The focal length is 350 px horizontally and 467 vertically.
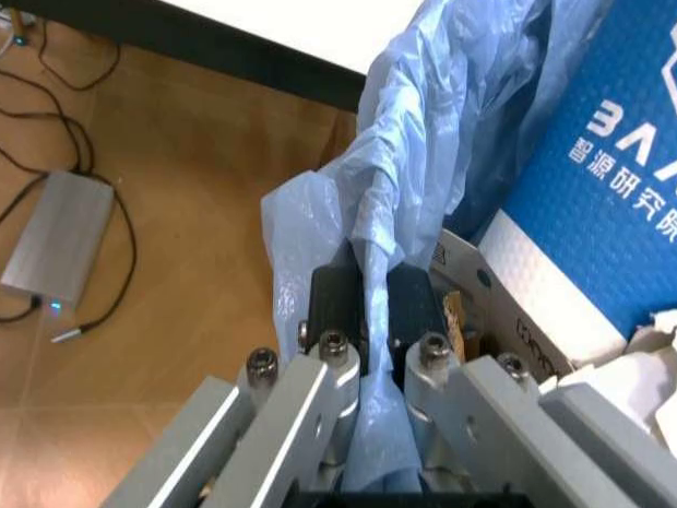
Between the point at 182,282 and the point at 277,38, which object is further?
the point at 182,282

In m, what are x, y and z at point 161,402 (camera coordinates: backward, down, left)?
(-0.778, 0.248, 0.396)

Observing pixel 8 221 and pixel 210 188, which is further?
pixel 210 188

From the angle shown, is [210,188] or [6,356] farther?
[210,188]

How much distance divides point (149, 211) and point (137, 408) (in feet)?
1.280

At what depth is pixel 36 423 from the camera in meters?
0.673

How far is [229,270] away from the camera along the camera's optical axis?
976 millimetres

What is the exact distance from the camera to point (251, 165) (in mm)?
1155

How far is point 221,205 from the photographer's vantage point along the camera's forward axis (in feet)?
3.423

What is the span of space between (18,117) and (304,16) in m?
1.008

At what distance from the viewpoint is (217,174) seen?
108.4cm

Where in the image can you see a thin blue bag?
(403,167)

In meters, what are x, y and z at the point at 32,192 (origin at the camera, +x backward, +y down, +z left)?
(-0.830, -0.110, 0.733)

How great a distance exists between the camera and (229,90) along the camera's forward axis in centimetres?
124.4

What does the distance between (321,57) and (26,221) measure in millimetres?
889

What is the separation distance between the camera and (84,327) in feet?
2.530

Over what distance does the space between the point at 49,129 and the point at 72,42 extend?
0.267 m

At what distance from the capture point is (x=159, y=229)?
3.065 feet
